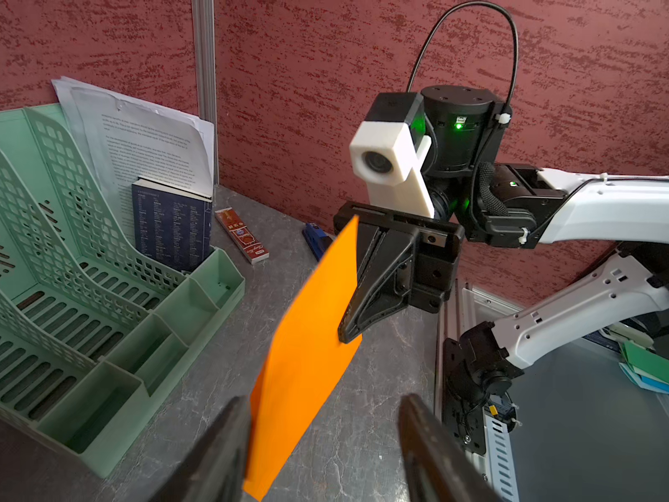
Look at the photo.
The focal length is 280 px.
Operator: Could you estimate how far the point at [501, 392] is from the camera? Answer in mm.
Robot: Maybe 469 millimeters.
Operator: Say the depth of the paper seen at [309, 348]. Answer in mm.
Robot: About 144 millimeters from the camera.
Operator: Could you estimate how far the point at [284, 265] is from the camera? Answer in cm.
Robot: 68.1 centimeters or so.
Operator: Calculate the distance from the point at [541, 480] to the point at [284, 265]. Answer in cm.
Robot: Just about 59.4 centimeters.
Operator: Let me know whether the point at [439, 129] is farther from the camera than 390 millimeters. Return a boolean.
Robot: False
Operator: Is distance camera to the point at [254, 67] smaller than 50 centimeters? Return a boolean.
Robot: False
